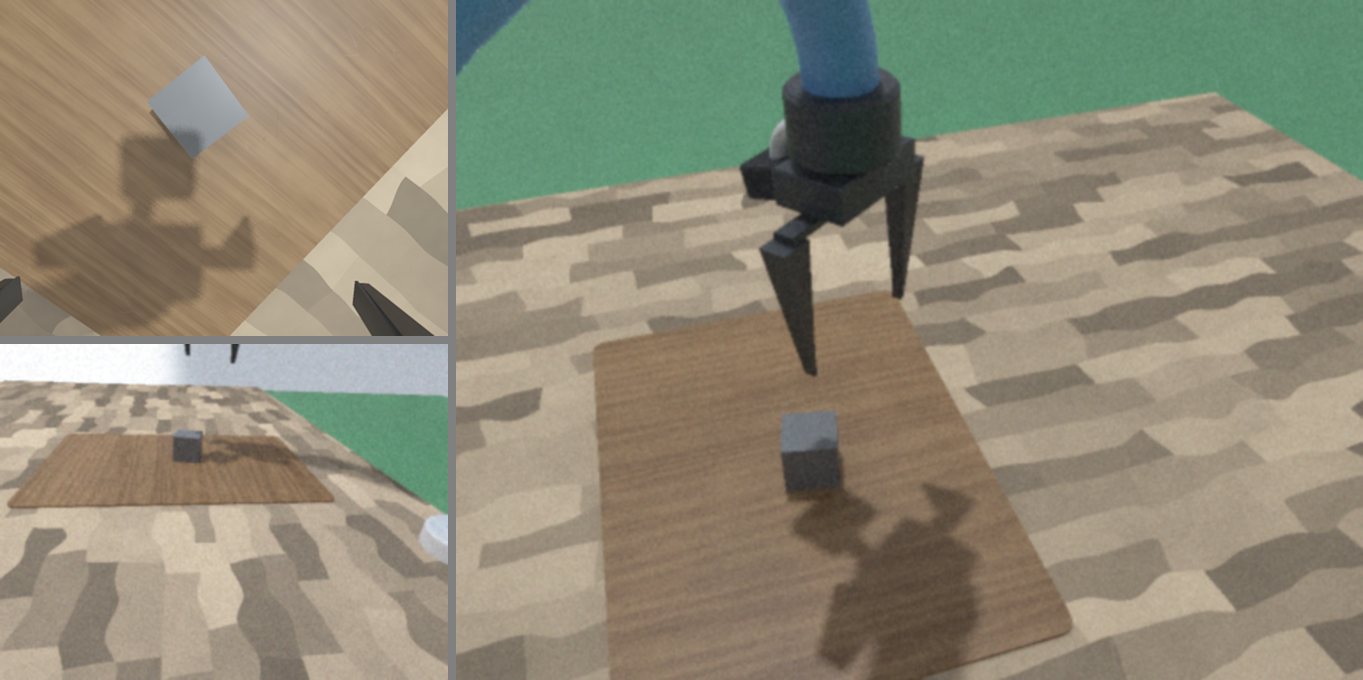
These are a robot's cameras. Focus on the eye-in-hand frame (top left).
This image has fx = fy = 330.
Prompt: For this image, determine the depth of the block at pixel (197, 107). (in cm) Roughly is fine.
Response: It's 20 centimetres away.

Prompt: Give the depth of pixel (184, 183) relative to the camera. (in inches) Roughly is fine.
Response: Close to 10 inches.

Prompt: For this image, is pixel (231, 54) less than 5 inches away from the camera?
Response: no

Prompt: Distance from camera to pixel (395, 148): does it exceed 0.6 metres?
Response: no

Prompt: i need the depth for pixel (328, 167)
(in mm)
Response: The depth is 253 millimetres.

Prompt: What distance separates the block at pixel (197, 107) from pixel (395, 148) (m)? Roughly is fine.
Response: About 0.16 metres.

